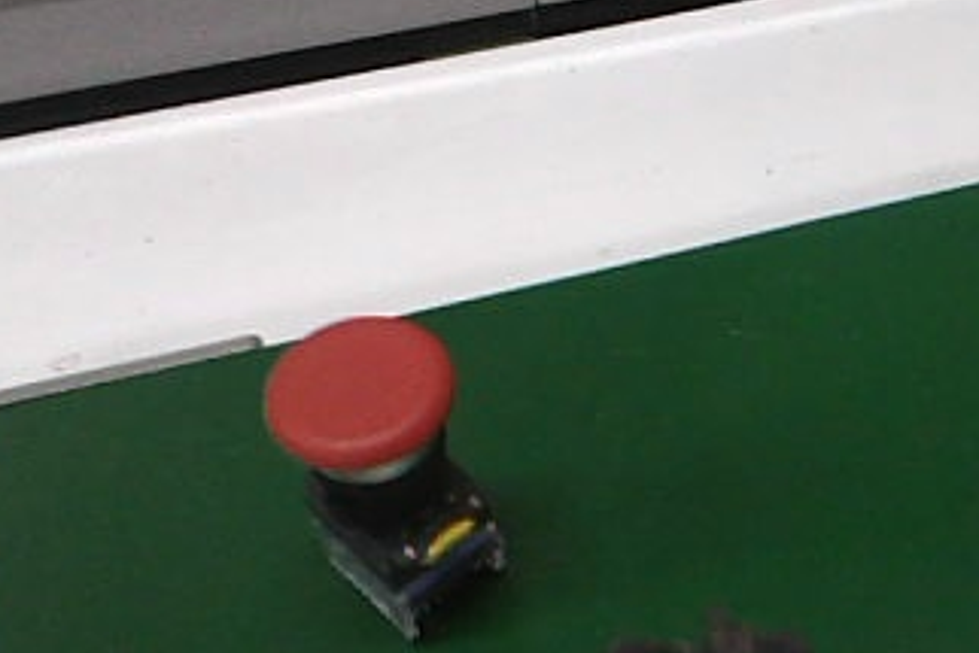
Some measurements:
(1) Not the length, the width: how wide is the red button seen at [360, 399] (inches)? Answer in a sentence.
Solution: A gripper closing on the red button seen at [360, 399] needs an opening of about 1.5 in.
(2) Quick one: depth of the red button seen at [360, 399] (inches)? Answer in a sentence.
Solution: From where the picture was taken, the red button seen at [360, 399] is about 12.2 in away.
